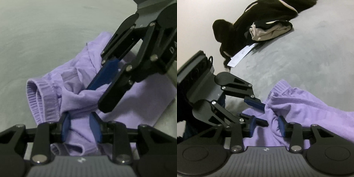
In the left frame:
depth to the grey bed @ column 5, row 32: 26.7cm
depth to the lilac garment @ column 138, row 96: 18.2cm
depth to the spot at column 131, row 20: 19.2cm
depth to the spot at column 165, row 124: 19.0cm
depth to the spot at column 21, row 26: 29.0cm
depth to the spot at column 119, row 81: 14.4cm
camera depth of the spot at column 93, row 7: 42.7cm
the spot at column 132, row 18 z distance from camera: 19.0cm
